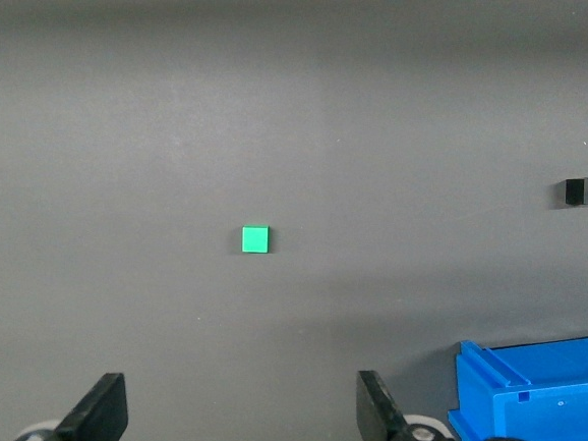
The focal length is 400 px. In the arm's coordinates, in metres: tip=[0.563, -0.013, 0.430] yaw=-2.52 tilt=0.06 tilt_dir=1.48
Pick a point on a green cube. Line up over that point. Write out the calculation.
Green cube: pixel (254, 234)
Where the gripper would land: (272, 251)
Gap right in the picture ≈ -0.023 m
Gap up in the picture ≈ 0.029 m
Picture right, in the arm's axes = (cos(yaw), sin(yaw)) = (cos(-2.52), sin(-2.52)) = (-0.813, -0.582)
Picture up, in the arm's axes = (-sin(yaw), cos(yaw)) = (0.582, -0.813)
Move = gap right × picture right + gap up × picture up = -0.023 × (-0.813, -0.582) + 0.029 × (0.582, -0.813) = (0.036, -0.010) m
Target = tip + move = (0.563, -0.013) + (0.036, -0.010) = (0.599, -0.023) m
Distance to move = √(0.036² + (-0.010)²) = 0.037 m
Already lined up (within 0.02 m)? 0.037 ≥ 0.02, so no
